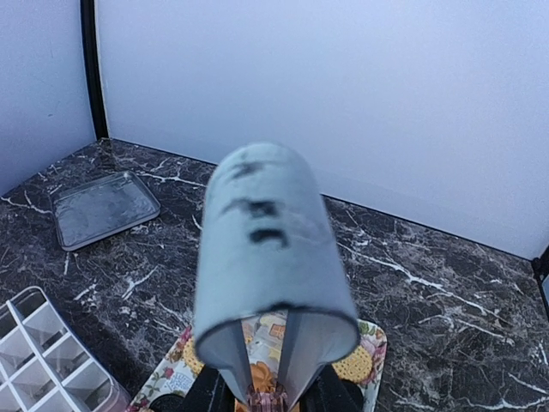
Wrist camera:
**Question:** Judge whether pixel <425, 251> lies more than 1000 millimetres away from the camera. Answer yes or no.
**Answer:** No.

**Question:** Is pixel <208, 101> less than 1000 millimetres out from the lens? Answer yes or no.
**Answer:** Yes.

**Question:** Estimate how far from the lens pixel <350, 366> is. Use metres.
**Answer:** 0.267

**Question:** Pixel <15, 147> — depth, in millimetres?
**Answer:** 531

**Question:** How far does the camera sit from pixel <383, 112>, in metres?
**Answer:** 0.463

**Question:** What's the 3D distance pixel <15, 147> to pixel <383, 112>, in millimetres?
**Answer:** 823

